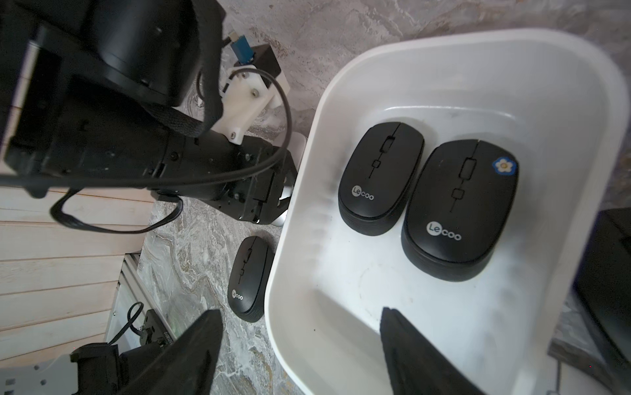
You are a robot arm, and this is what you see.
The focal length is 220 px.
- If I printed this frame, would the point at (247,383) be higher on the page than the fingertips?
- no
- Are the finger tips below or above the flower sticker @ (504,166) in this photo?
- below
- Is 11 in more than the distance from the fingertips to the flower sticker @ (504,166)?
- yes
